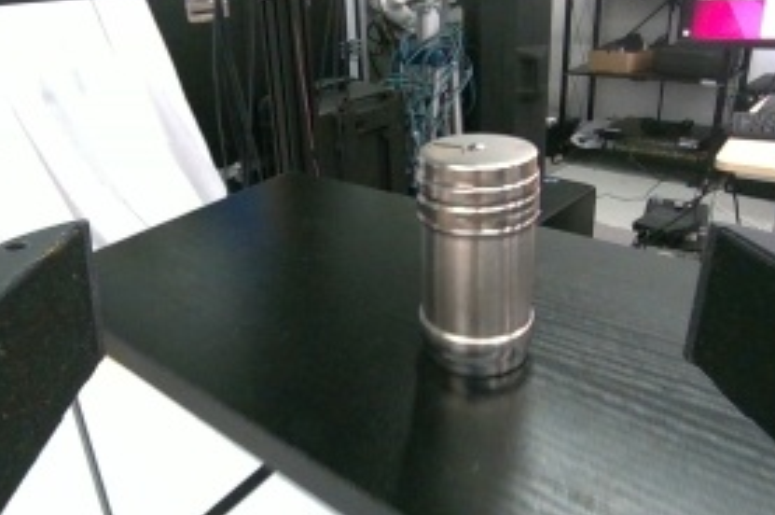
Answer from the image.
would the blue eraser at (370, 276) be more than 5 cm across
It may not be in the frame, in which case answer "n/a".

n/a

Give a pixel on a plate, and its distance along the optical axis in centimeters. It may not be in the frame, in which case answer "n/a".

n/a

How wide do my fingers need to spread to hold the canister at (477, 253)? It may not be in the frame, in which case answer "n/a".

Approx. 3.7 cm.

